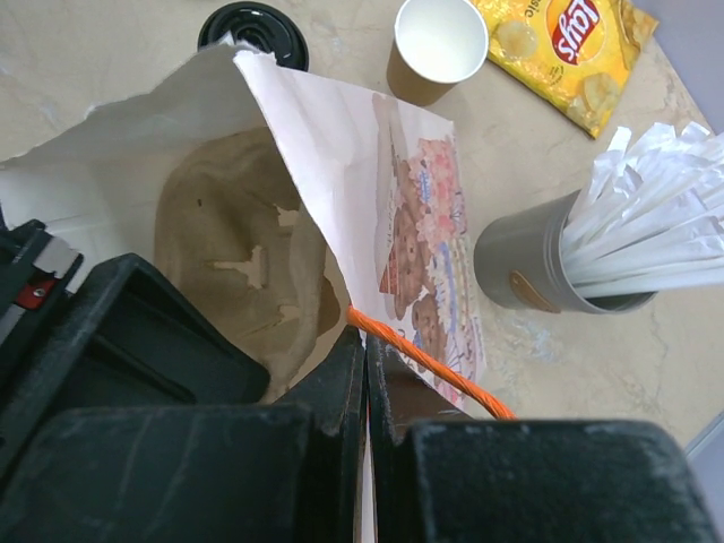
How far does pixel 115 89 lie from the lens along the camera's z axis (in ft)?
1.400

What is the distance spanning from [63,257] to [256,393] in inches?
3.44

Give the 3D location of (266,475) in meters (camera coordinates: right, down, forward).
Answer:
(-0.007, 0.014, 0.031)

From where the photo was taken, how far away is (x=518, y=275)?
0.403 metres

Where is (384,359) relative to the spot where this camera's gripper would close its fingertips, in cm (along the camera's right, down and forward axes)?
(0.5, 0.1, -4.3)

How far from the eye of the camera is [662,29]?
54.1 centimetres

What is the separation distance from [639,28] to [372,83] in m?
0.333

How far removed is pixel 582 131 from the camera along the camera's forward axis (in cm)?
52.3

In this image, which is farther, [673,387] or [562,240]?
[673,387]

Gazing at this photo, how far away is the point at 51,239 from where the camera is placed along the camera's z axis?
108 millimetres

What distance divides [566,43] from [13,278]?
56.6 cm

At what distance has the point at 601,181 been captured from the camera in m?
0.288

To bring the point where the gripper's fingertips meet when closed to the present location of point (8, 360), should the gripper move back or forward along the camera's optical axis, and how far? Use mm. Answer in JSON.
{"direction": "back", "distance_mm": 43}

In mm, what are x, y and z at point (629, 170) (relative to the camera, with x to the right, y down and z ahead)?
(158, -66, 269)

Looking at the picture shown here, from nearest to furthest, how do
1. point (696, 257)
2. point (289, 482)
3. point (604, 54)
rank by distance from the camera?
point (289, 482)
point (696, 257)
point (604, 54)

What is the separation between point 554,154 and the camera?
515mm

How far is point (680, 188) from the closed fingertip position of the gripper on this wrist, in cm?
24.0

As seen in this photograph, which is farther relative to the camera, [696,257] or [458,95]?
[458,95]

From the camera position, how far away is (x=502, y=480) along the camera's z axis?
1.20 inches

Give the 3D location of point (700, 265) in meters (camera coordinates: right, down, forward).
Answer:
(0.226, -0.009, 0.301)

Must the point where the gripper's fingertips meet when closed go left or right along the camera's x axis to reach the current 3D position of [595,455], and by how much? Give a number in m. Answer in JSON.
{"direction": "right", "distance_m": 0.018}

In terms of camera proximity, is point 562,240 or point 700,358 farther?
point 700,358

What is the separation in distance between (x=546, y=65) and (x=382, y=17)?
0.189 meters

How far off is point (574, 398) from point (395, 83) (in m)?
0.399

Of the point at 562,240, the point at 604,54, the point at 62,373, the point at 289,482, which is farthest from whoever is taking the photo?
the point at 604,54

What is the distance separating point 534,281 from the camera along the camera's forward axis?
382 mm

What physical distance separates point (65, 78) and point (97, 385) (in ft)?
1.400
